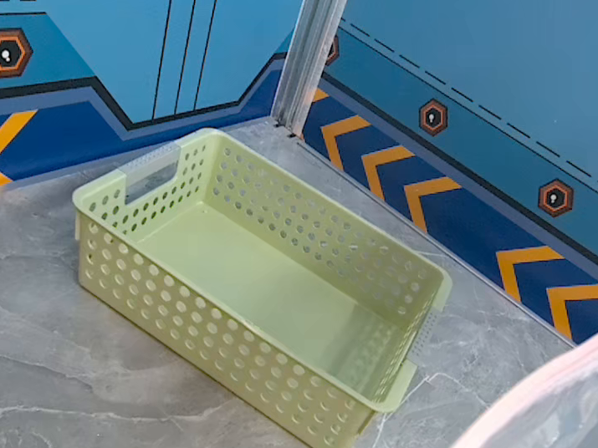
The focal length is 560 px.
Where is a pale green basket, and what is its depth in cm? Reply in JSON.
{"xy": [233, 262], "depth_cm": 58.6}
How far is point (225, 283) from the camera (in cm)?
55.7
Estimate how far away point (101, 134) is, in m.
0.654
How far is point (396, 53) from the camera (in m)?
0.799
